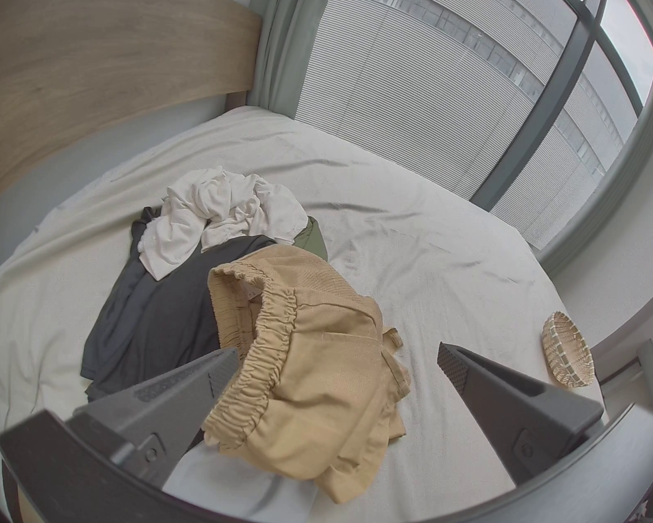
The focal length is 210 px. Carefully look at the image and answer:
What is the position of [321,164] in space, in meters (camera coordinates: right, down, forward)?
(-0.017, -0.330, 0.684)

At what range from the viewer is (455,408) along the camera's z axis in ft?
0.948

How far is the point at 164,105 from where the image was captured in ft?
1.418

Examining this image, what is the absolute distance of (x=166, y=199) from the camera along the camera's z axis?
0.969 ft

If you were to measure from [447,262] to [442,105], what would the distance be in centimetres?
98.6

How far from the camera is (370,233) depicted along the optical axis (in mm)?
510

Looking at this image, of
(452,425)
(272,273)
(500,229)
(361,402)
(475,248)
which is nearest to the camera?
(361,402)

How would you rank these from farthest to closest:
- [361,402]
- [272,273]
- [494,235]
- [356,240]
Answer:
1. [494,235]
2. [356,240]
3. [272,273]
4. [361,402]

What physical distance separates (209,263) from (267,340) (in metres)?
0.192

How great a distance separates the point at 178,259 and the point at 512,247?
134.4 cm

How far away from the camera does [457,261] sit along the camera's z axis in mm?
573

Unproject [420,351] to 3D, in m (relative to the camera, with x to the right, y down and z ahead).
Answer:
(0.166, 0.163, 0.347)

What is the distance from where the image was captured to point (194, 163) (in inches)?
17.87

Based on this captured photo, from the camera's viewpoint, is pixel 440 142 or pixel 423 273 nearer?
pixel 423 273

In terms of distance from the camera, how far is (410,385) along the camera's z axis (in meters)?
0.300

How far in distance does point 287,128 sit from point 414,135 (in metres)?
0.744

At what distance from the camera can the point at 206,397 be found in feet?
0.222

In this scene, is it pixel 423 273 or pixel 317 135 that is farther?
pixel 317 135

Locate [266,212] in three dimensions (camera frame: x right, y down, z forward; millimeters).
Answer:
(-109, -87, 371)

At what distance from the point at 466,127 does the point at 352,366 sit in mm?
1427

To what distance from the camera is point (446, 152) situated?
3.581ft

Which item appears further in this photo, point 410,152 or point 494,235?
point 410,152

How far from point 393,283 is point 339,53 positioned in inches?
46.17
